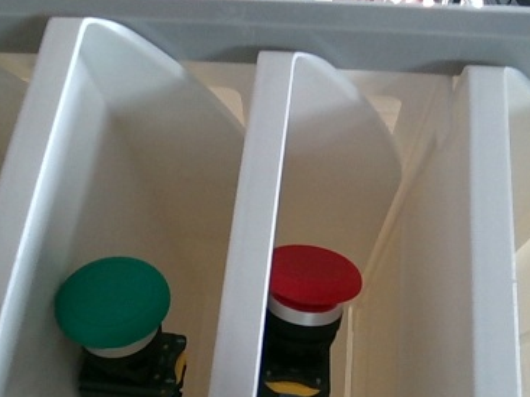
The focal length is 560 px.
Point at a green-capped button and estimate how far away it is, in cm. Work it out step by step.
Pixel: (113, 302)
Edges: (55, 303), (169, 303)
Apparent size = 169 - 55 = 114 px
Physical size: about 3.7 cm
Distance from the camera = focal length * physical size / apparent size = 560 * 3.7 / 114 = 18.2 cm
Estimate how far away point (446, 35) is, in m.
0.173
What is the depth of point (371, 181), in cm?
23.0
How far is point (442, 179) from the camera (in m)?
0.188
